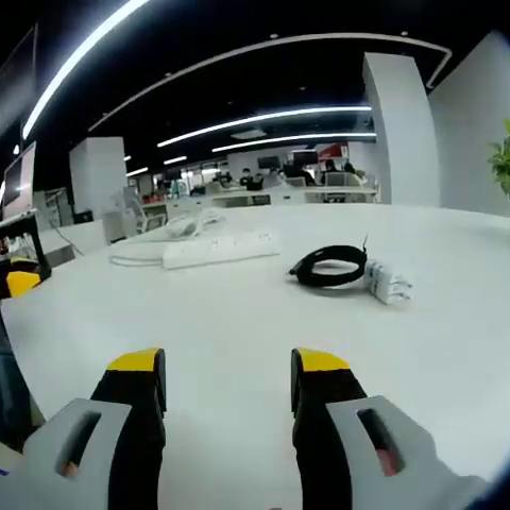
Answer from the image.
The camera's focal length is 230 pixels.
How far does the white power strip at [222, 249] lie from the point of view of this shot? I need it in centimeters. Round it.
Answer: 39 centimeters
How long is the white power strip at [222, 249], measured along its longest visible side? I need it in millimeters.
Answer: 202 millimeters
